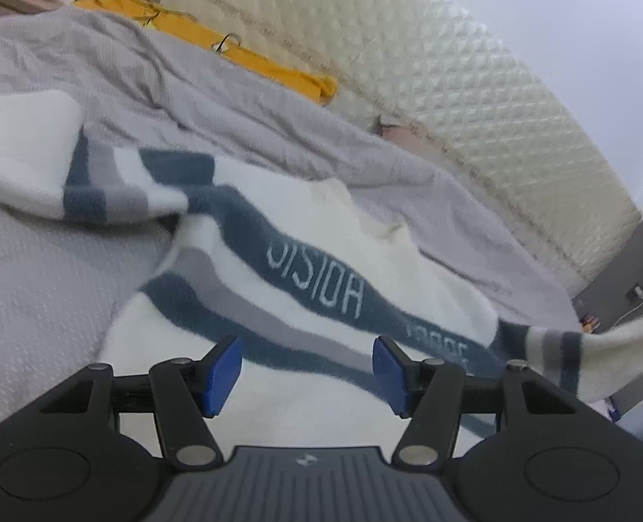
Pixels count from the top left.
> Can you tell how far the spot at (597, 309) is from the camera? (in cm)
Roughly 131.8 cm.
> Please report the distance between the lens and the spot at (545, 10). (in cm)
Roughly 82.7 cm.
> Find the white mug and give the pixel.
Not in view.
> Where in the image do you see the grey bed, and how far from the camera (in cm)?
(7, 292), 19.8 cm
